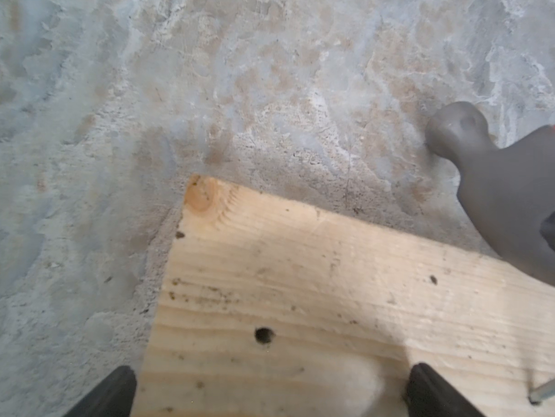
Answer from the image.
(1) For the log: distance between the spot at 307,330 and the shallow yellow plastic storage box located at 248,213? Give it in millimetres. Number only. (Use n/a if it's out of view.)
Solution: n/a
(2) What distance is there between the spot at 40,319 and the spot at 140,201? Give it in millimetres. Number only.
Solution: 53
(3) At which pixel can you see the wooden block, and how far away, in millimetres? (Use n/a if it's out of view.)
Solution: 320,284, 93 mm
